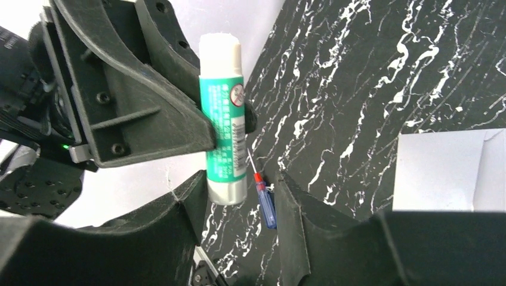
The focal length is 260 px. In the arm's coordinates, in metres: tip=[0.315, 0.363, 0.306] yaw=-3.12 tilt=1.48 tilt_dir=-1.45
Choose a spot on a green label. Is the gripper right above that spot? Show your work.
Green label: at (222, 90)
Going straight down, the gripper lands at: (239, 176)
Gap right in the image ≈ 0.037 m, ignoring height (the point only appears left of the landing spot because of the viewpoint)
Gap up in the image ≈ 0.013 m
Image right, in the arm's axes = (cos(yaw), sin(yaw)) = (cos(-3.12), sin(-3.12)) = (-1.000, -0.022)
Image up, in the arm's axes = (-sin(yaw), cos(yaw)) = (0.022, -1.000)
Move = gap right × image right + gap up × image up = 0.037 × (-1.000, -0.022) + 0.013 × (0.022, -1.000) = (-0.037, -0.014) m
New position = tip + move = (0.315, 0.363) + (-0.037, -0.014) = (0.278, 0.349) m
Distance to move = √((-0.037)² + (-0.014)²) = 0.040 m
Lined up (within 0.02 m)? 0.040 ≥ 0.02, so no
